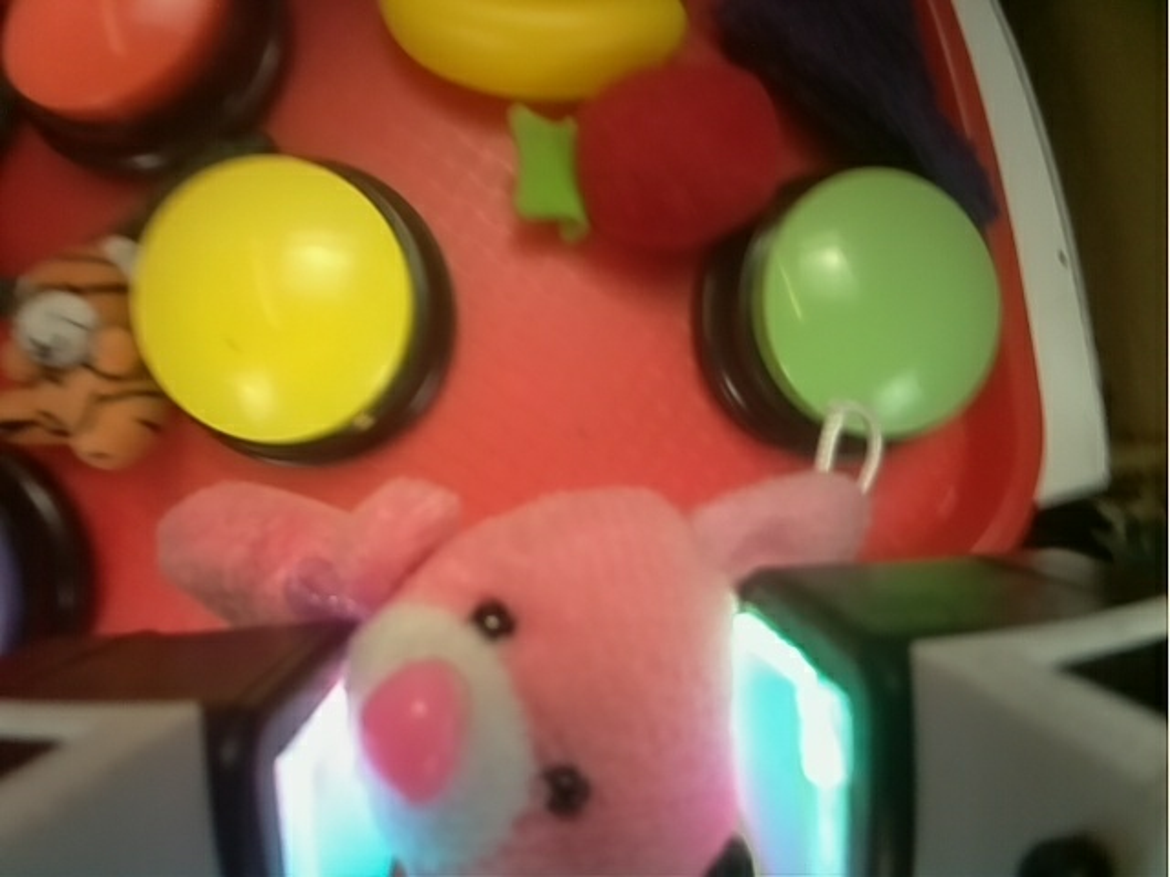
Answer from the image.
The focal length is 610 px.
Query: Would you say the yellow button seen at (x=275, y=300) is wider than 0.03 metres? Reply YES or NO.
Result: YES
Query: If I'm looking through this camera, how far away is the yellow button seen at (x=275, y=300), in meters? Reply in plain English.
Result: Somewhere near 0.146 metres.
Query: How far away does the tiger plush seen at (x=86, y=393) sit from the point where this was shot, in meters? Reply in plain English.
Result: About 0.154 metres from the camera.
